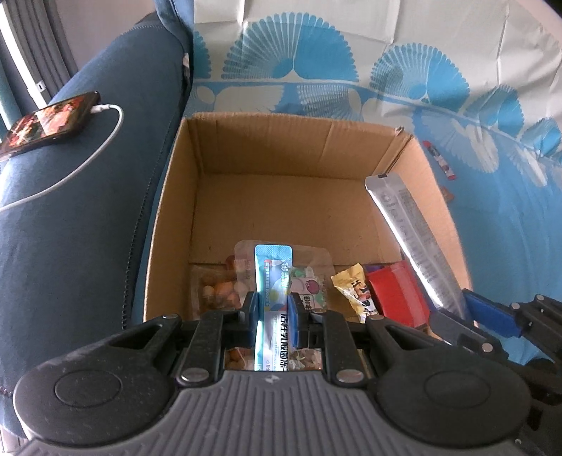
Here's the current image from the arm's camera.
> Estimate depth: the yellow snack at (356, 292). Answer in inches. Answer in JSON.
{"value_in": 10.4}
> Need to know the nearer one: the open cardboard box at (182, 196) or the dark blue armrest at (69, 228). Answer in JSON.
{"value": "dark blue armrest"}
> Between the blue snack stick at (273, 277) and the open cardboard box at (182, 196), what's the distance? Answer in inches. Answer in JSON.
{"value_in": 6.2}
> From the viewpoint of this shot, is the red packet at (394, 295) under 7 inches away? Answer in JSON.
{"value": false}
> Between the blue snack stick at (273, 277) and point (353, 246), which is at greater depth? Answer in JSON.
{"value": "point (353, 246)"}
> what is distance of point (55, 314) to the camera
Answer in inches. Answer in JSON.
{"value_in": 6.0}
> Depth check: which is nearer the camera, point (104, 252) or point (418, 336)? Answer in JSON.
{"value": "point (418, 336)"}
